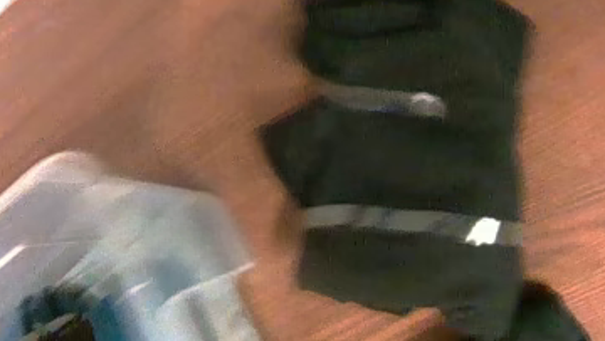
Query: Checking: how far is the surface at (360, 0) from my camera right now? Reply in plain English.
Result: It's about 0.34 meters away.
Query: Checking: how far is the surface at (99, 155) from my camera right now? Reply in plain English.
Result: It's about 0.47 meters away.
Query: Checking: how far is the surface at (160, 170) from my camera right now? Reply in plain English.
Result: It's about 0.44 meters away.
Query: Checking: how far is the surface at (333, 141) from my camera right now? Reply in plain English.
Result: It's about 0.34 meters away.
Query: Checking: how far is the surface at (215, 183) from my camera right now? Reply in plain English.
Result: It's about 0.42 meters away.
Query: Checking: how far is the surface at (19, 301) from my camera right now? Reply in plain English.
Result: It's about 0.43 meters away.
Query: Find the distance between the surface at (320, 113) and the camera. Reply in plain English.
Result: It's roughly 0.34 meters from the lens.
